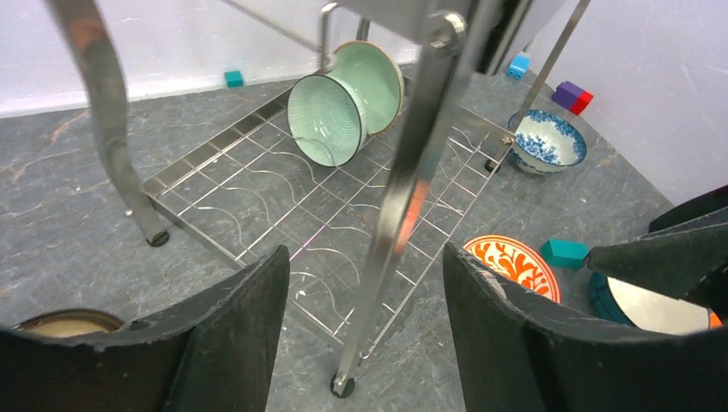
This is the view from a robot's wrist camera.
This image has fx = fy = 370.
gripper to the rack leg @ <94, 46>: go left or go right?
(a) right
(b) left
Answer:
(b)
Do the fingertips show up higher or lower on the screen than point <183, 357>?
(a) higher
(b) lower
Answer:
(a)
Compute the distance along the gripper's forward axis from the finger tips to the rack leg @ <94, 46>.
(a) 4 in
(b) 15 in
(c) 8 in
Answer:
(a)
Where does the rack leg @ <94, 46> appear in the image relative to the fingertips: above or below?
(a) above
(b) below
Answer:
(a)
